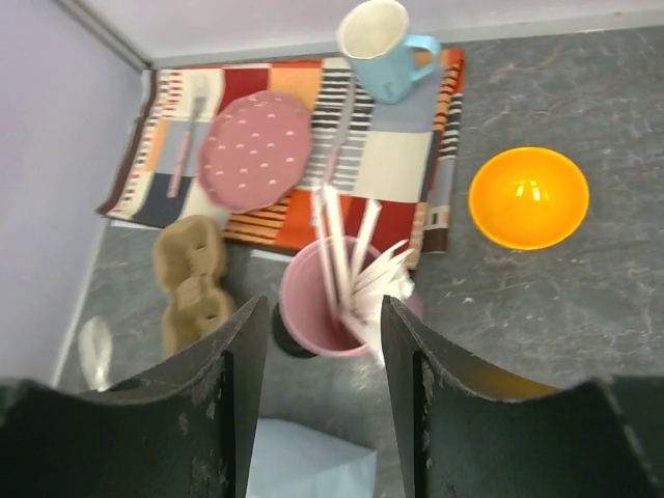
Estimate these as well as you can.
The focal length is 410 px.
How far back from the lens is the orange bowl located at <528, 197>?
approximately 44.2 centimeters
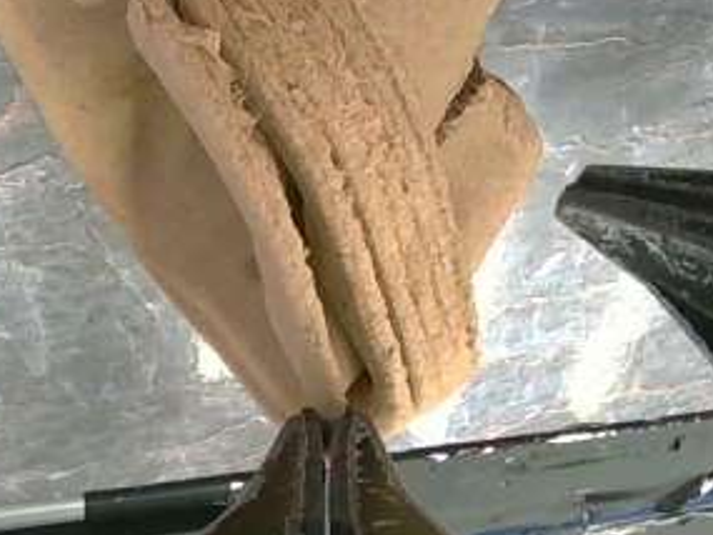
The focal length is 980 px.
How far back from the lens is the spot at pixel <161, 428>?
approximately 29.3 centimeters
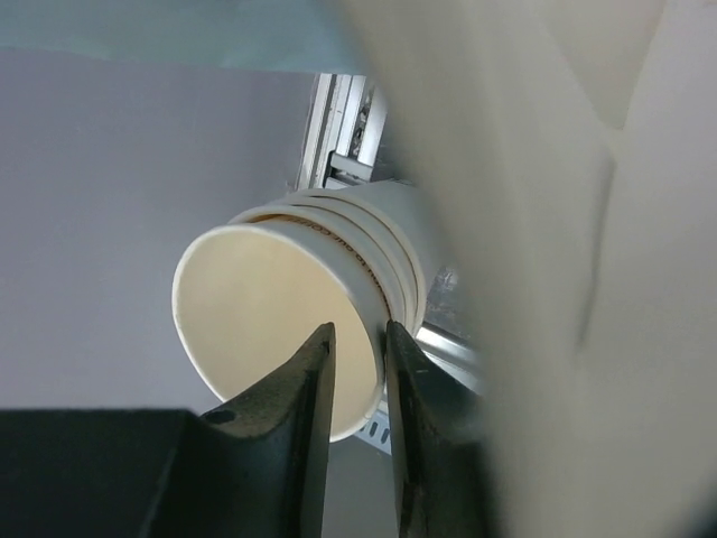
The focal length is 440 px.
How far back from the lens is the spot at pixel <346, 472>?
approximately 40.3 centimeters
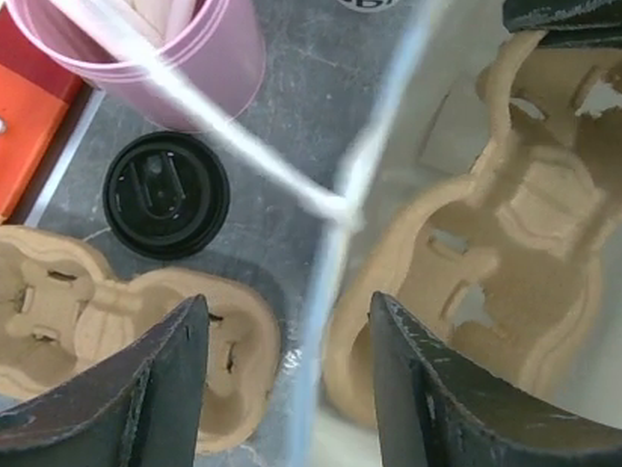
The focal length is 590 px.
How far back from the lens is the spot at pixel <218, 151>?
approximately 41.6 centimeters
